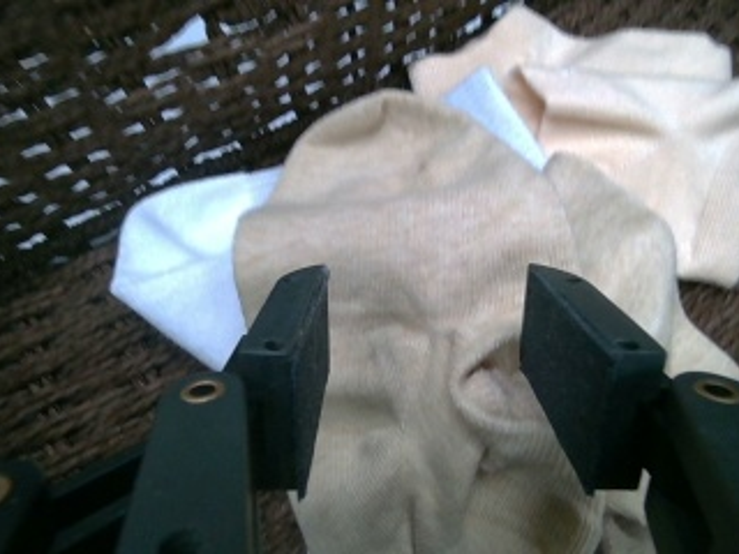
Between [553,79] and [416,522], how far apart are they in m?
0.146

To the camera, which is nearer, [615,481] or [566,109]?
[615,481]

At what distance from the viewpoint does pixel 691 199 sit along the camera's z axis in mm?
163

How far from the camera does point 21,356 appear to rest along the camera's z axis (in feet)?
0.552

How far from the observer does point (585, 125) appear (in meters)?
0.170

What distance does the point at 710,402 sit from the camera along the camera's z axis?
6.3 cm

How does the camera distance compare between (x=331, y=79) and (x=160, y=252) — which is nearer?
(x=160, y=252)

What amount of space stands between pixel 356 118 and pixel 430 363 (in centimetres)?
9.1

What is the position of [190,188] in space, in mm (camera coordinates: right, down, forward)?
(-63, -31, 177)

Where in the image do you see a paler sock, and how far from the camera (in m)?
[682,139], 0.168 m

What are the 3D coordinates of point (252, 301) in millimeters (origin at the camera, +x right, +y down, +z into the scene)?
(-29, 6, 126)

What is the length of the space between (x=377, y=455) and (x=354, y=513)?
1.3cm

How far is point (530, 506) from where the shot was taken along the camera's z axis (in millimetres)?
103

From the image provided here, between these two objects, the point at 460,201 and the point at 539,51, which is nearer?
the point at 460,201

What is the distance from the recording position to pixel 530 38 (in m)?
0.208

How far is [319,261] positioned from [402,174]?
0.048 m

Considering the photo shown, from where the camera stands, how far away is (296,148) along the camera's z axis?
17.3 cm

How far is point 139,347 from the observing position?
0.548ft
